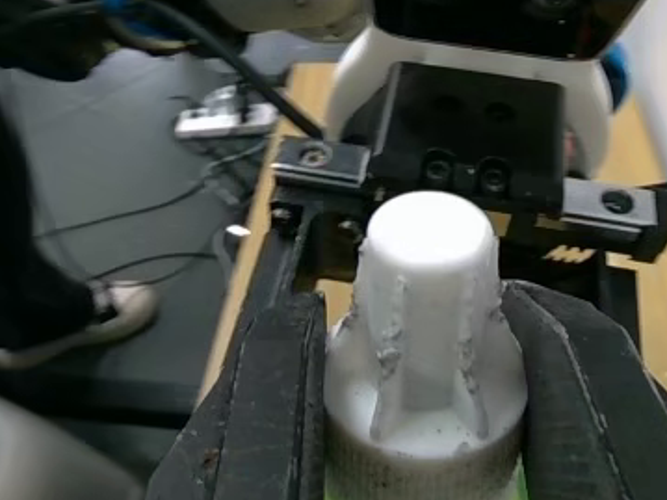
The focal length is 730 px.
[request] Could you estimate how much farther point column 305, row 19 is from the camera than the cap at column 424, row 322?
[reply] 6.5 inches
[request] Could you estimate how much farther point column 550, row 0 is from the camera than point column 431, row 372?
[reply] 1.2 inches
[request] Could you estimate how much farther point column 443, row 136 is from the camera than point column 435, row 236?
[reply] 2.4 inches
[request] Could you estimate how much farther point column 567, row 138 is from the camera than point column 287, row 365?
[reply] 3.1 inches
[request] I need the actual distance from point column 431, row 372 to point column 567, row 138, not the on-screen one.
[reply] 3.7 inches
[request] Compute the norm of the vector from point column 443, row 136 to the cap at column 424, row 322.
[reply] 2.8 inches
